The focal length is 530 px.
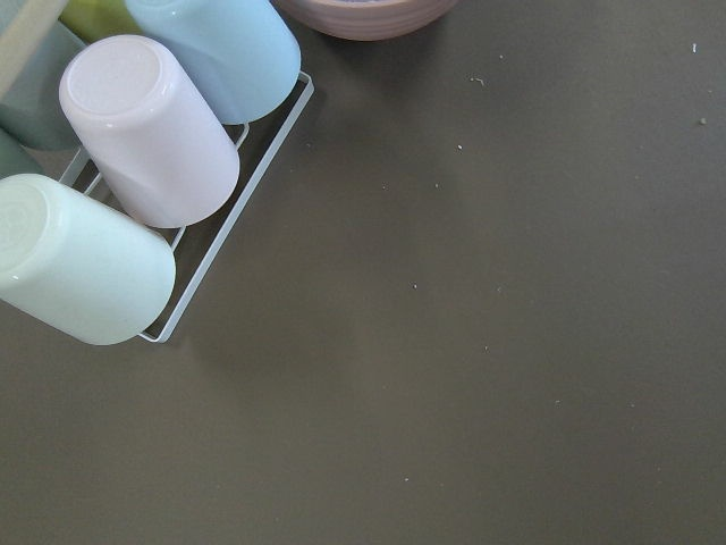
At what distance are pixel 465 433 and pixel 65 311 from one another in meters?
0.261

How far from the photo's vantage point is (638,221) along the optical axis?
0.382 m

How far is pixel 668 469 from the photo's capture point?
35.8 centimetres

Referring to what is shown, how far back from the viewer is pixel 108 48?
0.821 feet

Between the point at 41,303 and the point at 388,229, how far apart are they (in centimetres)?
22.7

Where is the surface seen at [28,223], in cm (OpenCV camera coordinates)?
(-14.9, -2.3, 23.5)

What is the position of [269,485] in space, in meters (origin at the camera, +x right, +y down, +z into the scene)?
(-0.066, 0.148, 0.370)

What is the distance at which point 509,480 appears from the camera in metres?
0.362

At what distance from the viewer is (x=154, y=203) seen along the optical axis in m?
0.288

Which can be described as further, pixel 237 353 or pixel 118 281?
pixel 237 353

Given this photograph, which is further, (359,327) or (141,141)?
(359,327)

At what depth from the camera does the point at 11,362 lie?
0.392 m

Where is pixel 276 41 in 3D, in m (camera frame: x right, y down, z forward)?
(-0.048, -0.130, 0.293)

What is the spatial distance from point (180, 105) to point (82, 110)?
0.144ft

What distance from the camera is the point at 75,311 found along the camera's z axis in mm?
262

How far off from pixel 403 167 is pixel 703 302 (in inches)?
9.25

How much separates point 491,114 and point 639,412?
23.9 cm

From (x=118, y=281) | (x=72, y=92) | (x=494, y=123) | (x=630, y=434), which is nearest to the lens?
(x=72, y=92)

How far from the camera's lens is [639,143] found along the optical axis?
0.390 metres

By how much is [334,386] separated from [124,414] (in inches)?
6.07

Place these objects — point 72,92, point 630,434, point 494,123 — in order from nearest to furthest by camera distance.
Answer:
point 72,92 < point 630,434 < point 494,123

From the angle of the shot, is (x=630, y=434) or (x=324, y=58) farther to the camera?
(x=324, y=58)

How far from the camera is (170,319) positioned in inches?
15.04
